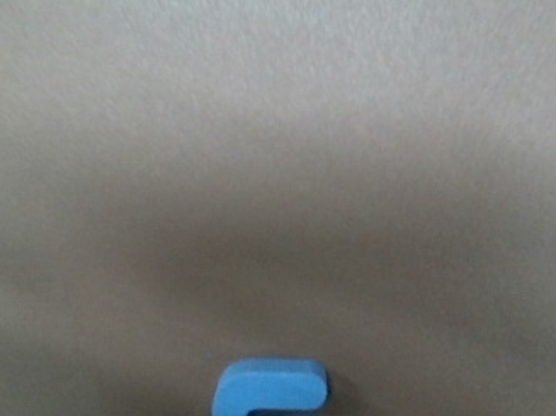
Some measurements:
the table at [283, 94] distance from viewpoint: 131 millimeters.
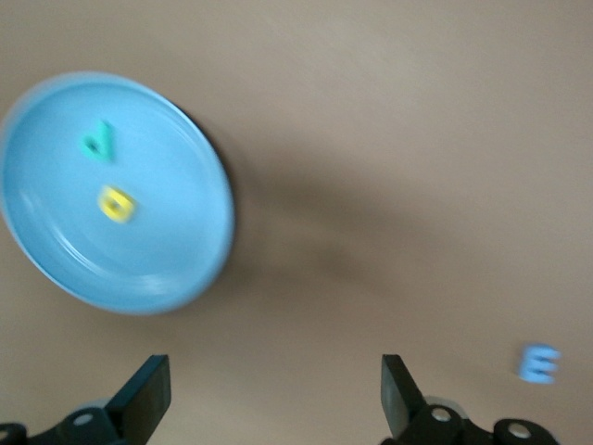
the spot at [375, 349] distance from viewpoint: 340 millimeters.
